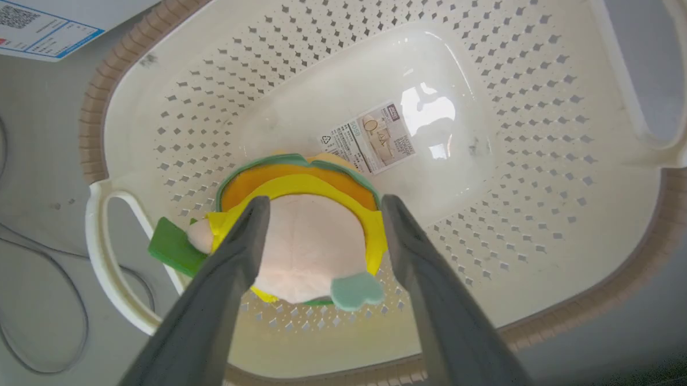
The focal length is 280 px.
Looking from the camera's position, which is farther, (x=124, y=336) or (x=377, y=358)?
(x=124, y=336)

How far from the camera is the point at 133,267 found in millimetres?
345

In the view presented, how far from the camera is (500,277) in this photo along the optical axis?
0.192 metres

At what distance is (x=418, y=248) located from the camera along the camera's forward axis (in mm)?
81

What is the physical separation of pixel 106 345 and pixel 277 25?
1.533 feet

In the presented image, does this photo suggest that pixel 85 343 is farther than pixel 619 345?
Yes

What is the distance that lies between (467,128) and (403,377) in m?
0.224

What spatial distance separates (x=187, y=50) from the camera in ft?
0.568

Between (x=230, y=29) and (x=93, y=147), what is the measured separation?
0.110 meters

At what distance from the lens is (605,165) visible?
16.4cm

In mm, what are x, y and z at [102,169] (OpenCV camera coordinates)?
(-147, -14, 162)

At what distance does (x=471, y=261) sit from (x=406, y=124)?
143mm

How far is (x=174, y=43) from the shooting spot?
163 mm

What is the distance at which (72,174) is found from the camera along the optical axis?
14.31 inches

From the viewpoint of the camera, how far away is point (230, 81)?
230mm

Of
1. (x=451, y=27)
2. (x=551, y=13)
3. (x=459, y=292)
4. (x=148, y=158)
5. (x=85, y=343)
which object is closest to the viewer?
(x=459, y=292)

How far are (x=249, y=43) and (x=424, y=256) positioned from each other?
194mm

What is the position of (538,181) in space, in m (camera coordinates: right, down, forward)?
(0.153, -0.009, 0.224)

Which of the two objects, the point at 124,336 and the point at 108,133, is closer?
the point at 108,133

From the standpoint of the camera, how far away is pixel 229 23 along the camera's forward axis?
0.555 ft

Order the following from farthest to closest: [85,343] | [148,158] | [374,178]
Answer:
1. [85,343]
2. [374,178]
3. [148,158]

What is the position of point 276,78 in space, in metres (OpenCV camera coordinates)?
(-0.066, -0.111, 0.268)

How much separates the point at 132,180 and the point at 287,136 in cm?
15.7
